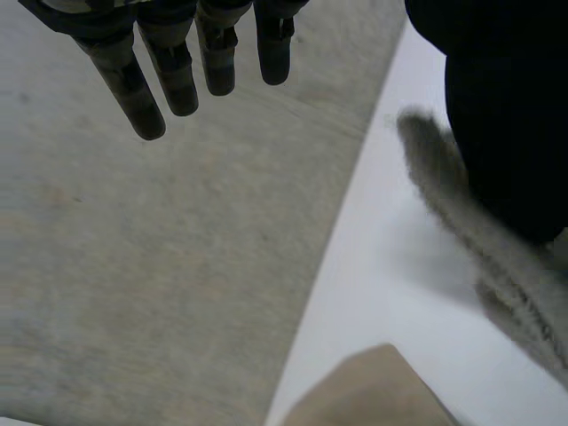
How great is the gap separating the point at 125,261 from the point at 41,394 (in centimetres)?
22.8

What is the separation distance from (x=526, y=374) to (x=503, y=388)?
1.5cm

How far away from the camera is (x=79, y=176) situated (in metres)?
0.500

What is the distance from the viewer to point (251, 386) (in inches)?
21.61

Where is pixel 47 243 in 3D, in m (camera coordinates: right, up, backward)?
(-0.341, -0.040, -0.497)

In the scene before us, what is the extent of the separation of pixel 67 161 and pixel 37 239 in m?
0.119

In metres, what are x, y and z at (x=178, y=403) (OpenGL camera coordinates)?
(-0.164, -0.289, -0.534)

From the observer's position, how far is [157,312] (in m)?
0.524

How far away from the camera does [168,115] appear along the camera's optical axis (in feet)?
1.688

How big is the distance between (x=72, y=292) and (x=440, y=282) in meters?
0.498

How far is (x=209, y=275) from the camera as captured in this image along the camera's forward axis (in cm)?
53.3

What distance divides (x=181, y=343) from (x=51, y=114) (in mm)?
384

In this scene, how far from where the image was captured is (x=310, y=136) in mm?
547

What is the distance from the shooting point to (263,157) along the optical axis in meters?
0.538

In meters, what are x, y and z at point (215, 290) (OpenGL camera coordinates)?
(-0.107, -0.115, -0.535)

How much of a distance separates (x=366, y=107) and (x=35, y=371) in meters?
0.639

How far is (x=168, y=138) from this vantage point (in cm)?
51.6

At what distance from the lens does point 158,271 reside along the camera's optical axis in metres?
0.521
